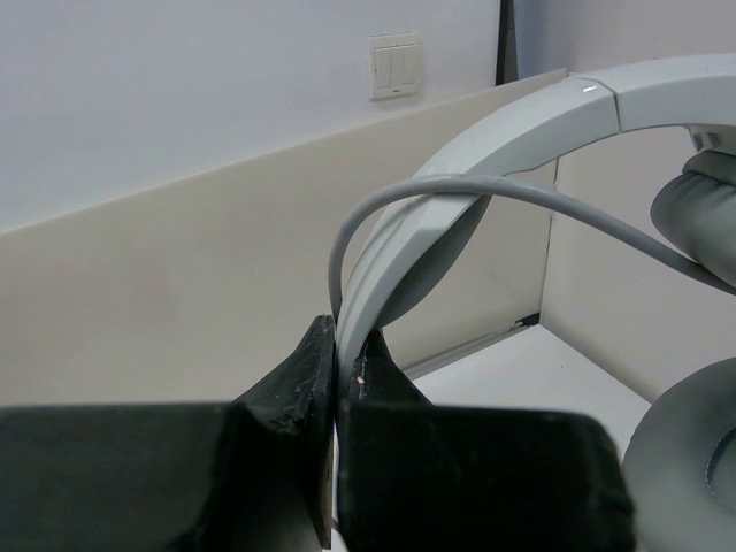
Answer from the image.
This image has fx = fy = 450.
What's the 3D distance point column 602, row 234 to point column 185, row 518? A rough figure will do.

94 cm

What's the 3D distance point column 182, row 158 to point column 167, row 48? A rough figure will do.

14 cm

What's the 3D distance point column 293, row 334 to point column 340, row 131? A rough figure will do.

36 cm

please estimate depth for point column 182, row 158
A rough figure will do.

62 cm

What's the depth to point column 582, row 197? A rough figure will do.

86 cm

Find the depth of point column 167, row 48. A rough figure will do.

56 cm

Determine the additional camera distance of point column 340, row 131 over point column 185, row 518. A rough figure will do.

63 cm

